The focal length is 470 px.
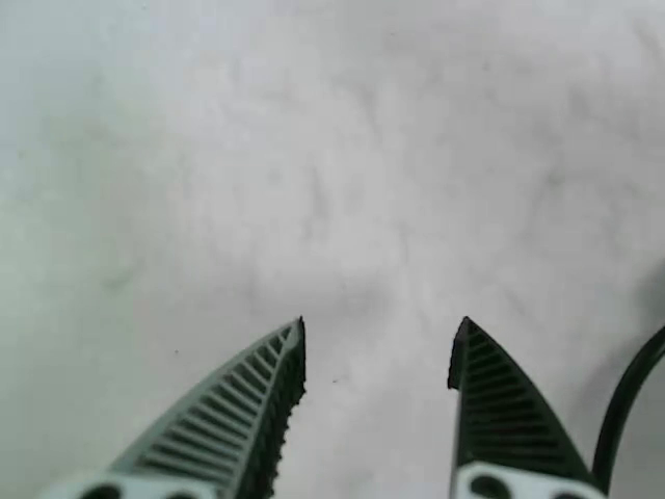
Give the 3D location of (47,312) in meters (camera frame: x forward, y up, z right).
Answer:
(0.170, -0.023, -0.104)

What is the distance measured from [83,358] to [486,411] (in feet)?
0.463

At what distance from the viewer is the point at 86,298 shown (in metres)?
0.168

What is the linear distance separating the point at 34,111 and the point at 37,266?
5.7 centimetres

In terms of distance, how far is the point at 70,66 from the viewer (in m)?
0.172

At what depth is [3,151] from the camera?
0.574ft

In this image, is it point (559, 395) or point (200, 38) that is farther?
point (200, 38)

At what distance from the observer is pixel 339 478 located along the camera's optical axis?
0.501ft

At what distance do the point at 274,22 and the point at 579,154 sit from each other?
0.354 ft

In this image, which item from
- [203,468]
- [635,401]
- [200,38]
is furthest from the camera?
[200,38]

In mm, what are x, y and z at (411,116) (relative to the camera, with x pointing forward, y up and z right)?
(153, 43, 25)

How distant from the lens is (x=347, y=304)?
15.4 centimetres

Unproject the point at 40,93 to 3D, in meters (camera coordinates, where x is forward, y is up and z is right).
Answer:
(0.173, 0.057, -0.108)

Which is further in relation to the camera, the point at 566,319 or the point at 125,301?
the point at 125,301

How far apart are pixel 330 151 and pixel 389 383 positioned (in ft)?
0.257

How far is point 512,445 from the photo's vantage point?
82mm

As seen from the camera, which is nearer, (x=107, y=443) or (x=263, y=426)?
(x=263, y=426)

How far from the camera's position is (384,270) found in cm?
15.3

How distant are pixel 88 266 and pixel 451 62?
0.467 feet

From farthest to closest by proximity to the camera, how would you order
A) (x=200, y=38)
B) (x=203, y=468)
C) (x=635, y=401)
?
(x=200, y=38)
(x=635, y=401)
(x=203, y=468)

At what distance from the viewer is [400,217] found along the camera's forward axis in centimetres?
15.2

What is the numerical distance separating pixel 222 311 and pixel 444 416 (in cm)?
8.0

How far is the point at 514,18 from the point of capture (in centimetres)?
14.9
